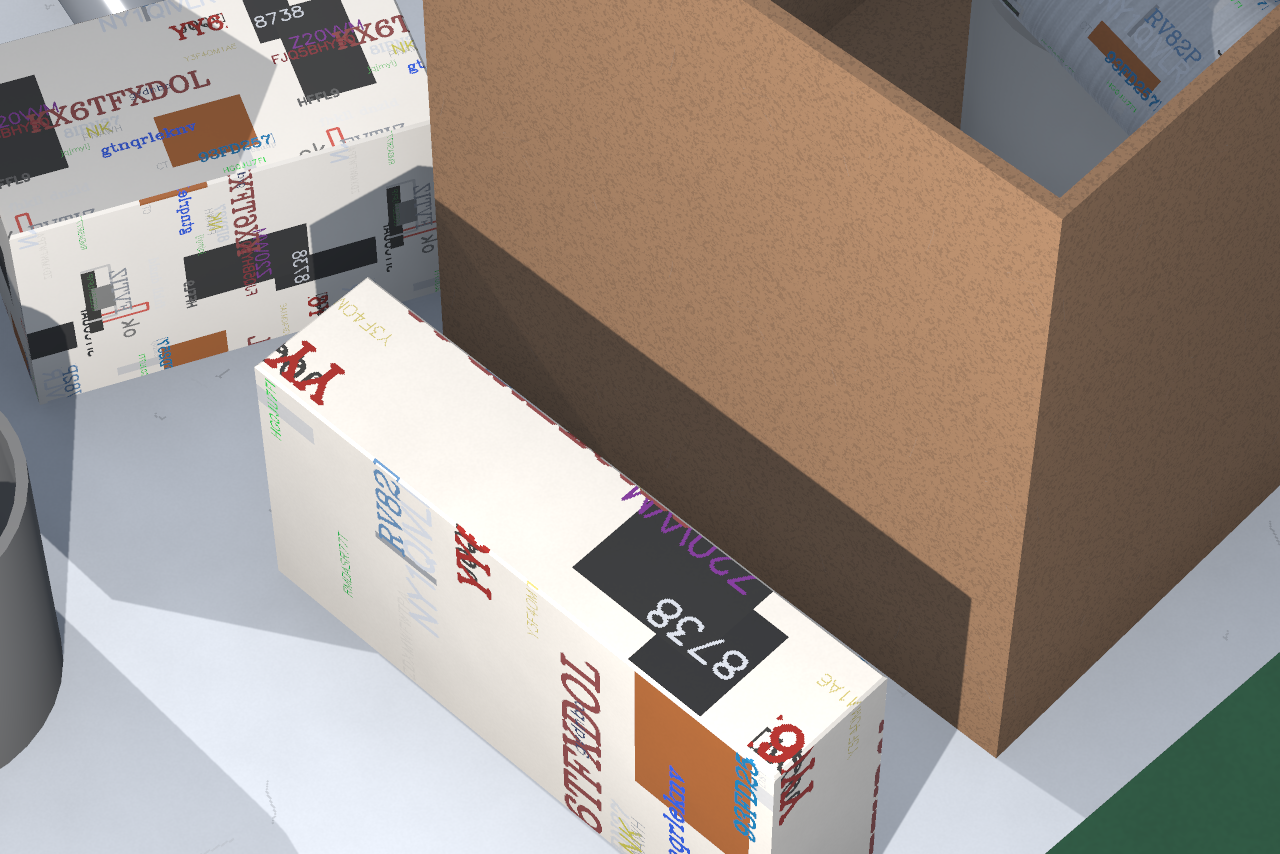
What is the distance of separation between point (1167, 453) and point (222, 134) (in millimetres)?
265

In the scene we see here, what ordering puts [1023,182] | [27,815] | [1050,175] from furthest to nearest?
[1050,175], [27,815], [1023,182]

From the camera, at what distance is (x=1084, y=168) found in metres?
1.18

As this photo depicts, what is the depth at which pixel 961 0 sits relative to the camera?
127.1 centimetres

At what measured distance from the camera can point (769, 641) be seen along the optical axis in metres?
1.03

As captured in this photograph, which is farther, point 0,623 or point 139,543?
point 139,543

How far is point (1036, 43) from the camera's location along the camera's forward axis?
1.16 metres

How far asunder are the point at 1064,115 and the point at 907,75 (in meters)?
0.09

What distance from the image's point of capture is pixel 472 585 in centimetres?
106.7

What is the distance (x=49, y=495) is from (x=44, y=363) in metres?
0.04

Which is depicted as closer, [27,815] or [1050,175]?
[27,815]

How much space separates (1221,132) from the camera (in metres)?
0.99

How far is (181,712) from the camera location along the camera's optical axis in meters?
1.13

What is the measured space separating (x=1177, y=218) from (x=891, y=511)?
12.3 cm

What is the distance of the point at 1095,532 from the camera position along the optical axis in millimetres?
1077

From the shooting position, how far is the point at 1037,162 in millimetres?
1191

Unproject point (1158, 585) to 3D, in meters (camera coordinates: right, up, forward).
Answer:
(0.136, -0.042, 1.140)

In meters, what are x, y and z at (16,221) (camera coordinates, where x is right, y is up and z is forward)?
(-0.163, 0.054, 1.131)

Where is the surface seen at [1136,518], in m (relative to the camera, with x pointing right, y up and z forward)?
(0.125, -0.023, 1.095)

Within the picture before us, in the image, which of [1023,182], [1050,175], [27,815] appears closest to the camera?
[1023,182]

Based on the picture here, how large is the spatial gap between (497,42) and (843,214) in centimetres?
11.6

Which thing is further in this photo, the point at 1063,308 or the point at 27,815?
the point at 27,815

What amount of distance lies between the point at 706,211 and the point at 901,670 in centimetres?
14.7
